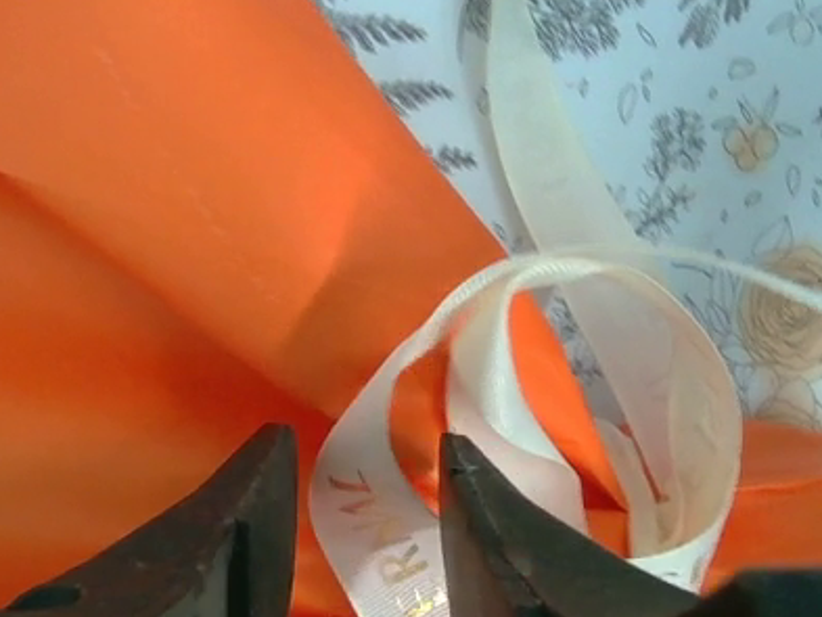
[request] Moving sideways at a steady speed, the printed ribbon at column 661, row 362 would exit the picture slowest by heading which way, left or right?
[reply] left
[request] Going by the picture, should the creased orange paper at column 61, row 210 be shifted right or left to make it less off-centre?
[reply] right
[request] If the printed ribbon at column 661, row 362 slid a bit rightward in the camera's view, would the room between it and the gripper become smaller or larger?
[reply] larger
